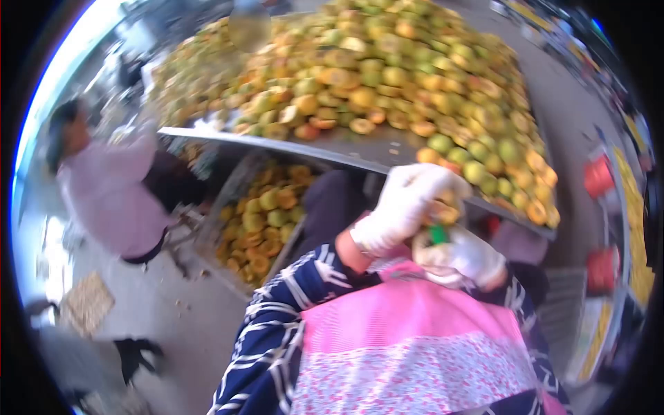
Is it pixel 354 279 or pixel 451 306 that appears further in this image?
pixel 354 279

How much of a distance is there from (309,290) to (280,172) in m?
0.591

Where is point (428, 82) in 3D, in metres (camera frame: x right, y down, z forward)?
(0.248, -0.371, 0.449)

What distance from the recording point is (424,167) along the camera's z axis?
0.228 m

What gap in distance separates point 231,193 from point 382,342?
0.776 meters

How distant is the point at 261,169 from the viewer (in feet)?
3.048

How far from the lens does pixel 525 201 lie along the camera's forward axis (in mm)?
437

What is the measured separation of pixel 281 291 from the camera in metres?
0.302

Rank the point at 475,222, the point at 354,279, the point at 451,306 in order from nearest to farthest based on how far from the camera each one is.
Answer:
the point at 451,306 → the point at 354,279 → the point at 475,222

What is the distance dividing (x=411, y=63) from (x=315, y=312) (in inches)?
25.38

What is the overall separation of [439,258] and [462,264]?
0.117 feet

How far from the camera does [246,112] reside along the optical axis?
0.601m

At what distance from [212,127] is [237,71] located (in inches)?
11.04

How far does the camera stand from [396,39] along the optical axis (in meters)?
0.428

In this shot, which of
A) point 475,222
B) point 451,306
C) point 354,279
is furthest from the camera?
point 475,222

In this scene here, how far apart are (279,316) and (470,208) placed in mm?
629

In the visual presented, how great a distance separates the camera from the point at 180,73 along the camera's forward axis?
2.299 ft

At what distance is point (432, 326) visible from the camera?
0.630 feet

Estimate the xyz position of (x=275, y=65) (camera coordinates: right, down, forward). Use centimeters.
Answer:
(-21.8, -54.2, 58.1)

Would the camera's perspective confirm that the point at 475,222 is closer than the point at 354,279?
No

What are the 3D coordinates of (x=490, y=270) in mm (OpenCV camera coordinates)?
(218, 72, 240)

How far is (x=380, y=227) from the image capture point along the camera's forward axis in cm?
27.2
